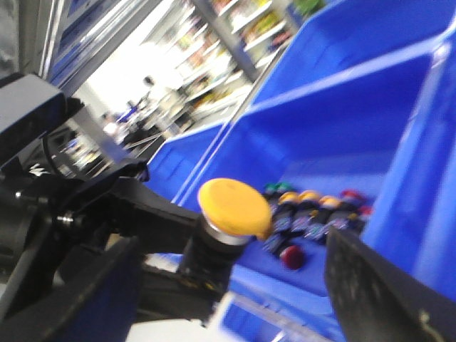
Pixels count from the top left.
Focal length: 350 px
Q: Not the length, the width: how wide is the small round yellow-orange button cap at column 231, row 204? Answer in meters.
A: ~0.033 m
